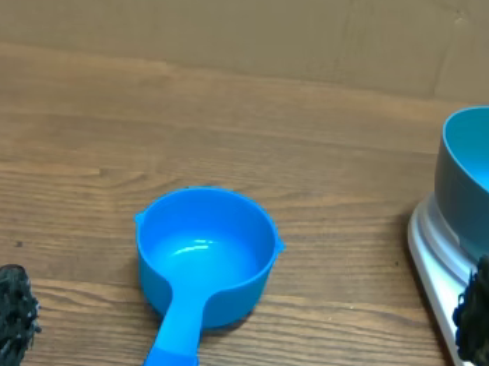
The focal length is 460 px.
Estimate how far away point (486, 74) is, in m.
0.64
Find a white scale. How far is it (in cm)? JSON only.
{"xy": [443, 263], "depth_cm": 31.7}
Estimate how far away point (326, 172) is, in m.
0.44
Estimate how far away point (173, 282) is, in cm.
24.2
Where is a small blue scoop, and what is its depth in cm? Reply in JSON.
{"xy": [210, 246], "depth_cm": 31.8}
